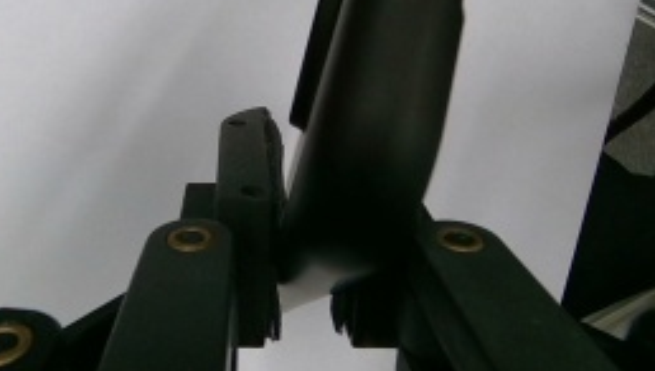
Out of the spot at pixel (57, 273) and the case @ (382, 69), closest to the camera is the case @ (382, 69).
